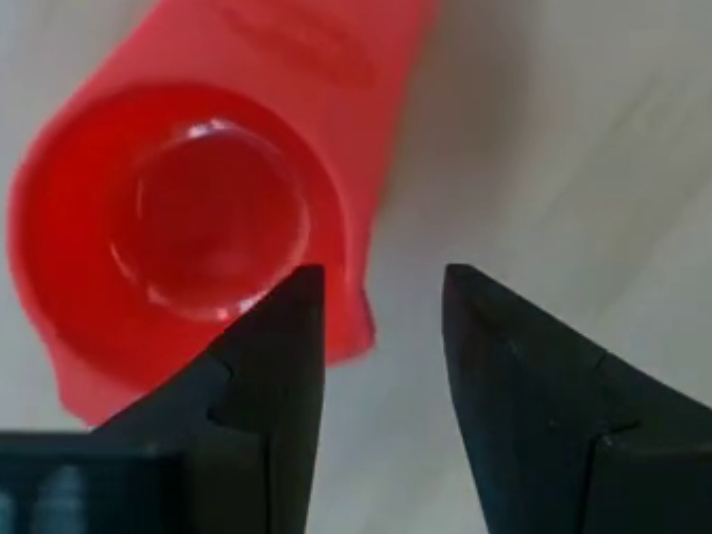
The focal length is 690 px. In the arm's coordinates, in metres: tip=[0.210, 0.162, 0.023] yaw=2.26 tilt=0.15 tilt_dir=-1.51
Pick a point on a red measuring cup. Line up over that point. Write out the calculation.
Red measuring cup: pixel (201, 176)
Going straight down, the gripper lands at: (398, 223)
Error right in the picture ≈ -0.038 m
Error up in the picture ≈ 0.012 m
Picture right, in the arm's axes = (cos(yaw), sin(yaw)) = (cos(2.26), sin(2.26)) = (-0.636, 0.772)
Picture up, in the arm's axes = (-sin(yaw), cos(yaw)) = (-0.772, -0.636)
Move = error right * picture right + error up * picture up = -0.038 * (-0.636, 0.772) + 0.012 * (-0.772, -0.636) = (0.015, -0.037) m
Goal = tip + move = (0.210, 0.162) + (0.015, -0.037) = (0.225, 0.125) m
Length of the move = sqrt(0.015^2 + (-0.037)^2) = 0.040 m
Lined up to begin with (within 0.02 m)? 0.040 >= 0.02, so no
